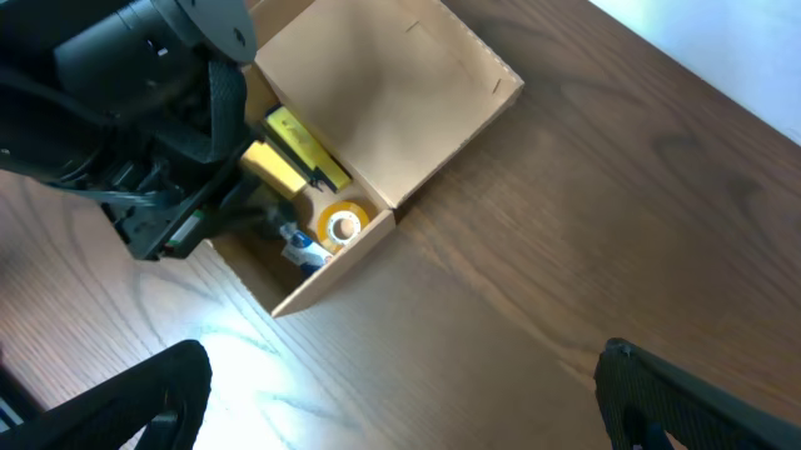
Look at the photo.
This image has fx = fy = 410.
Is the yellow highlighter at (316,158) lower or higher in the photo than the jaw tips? higher
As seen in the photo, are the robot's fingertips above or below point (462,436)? above
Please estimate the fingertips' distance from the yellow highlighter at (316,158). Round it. ~0.34 m
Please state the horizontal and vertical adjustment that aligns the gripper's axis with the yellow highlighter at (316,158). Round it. left by 0.08 m, then down by 0.04 m
